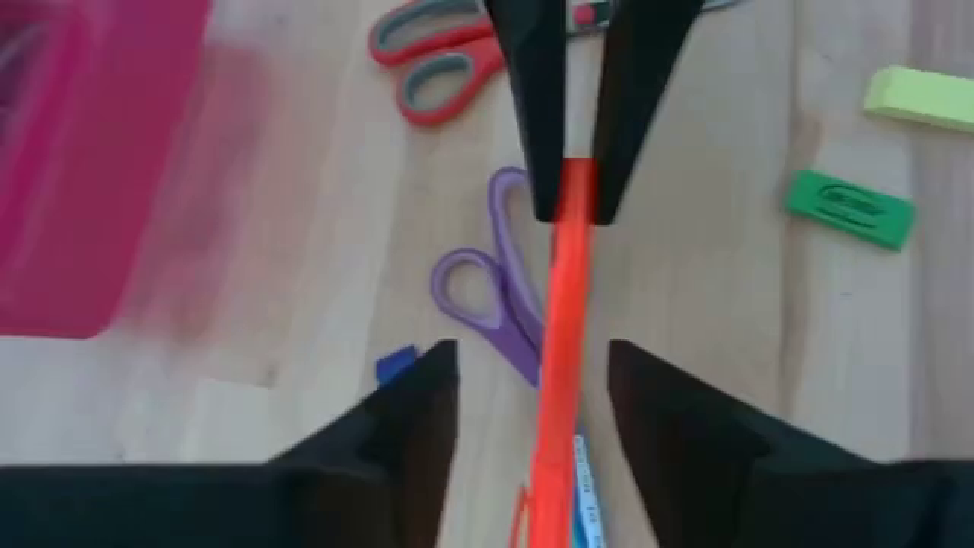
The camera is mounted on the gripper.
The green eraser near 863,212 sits 8 inches from the camera.
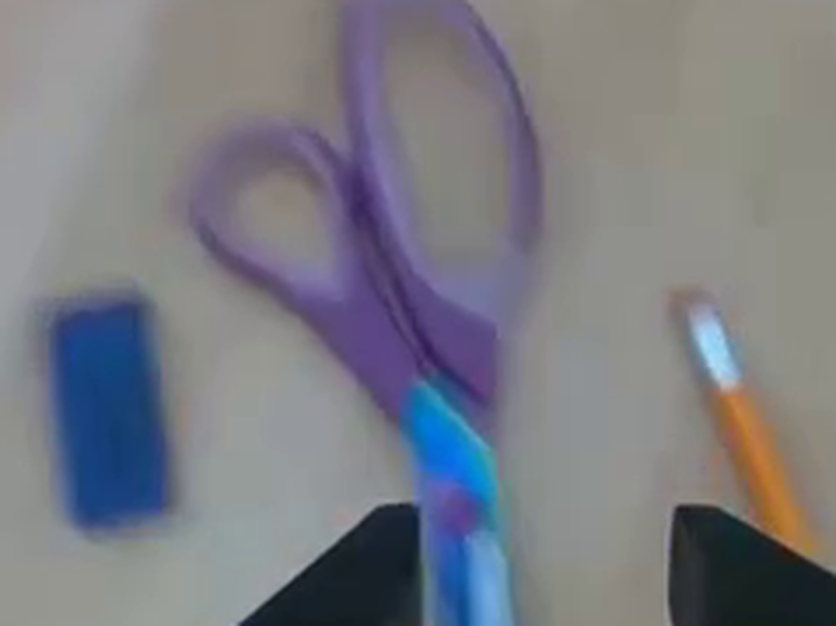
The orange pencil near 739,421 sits 9 inches from the camera.
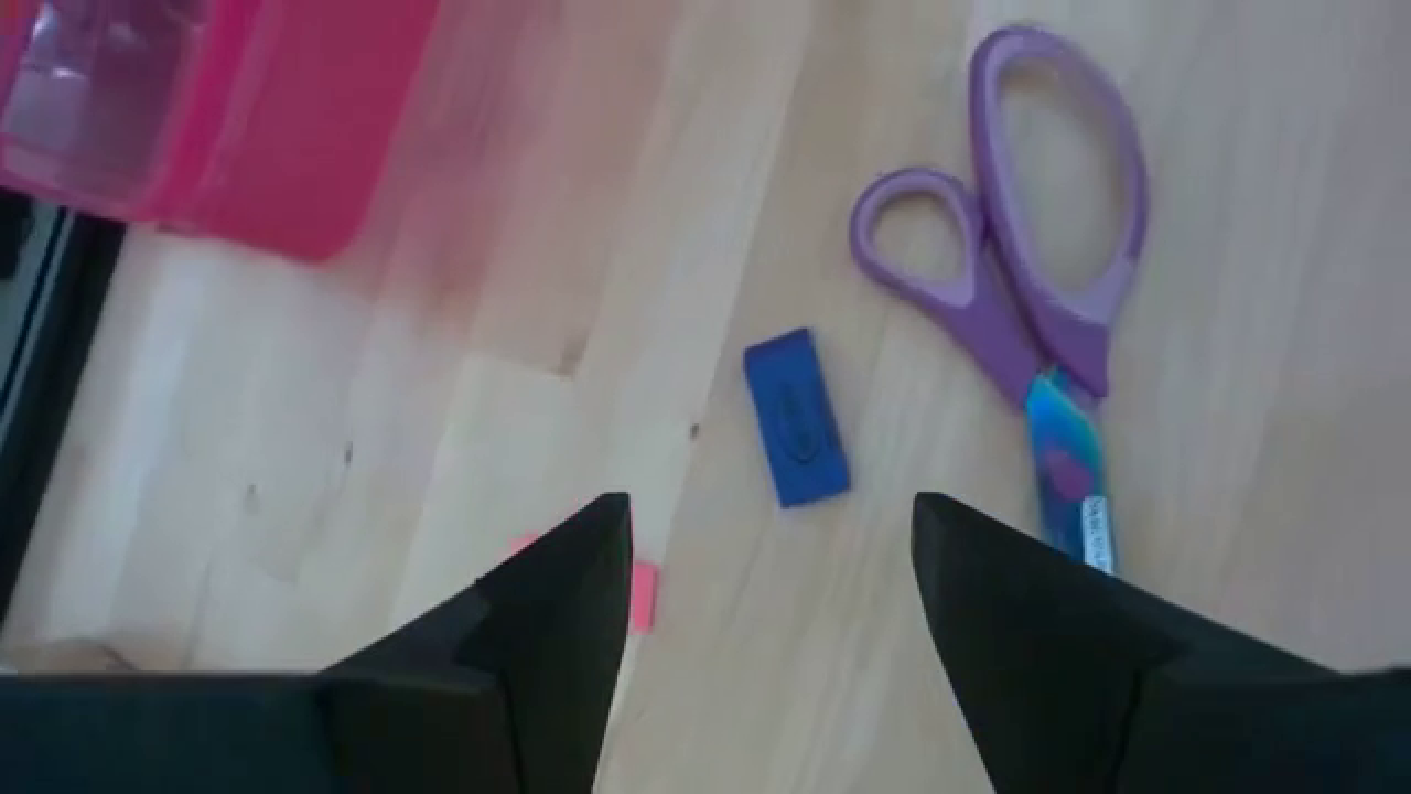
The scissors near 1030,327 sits 7 inches from the camera.
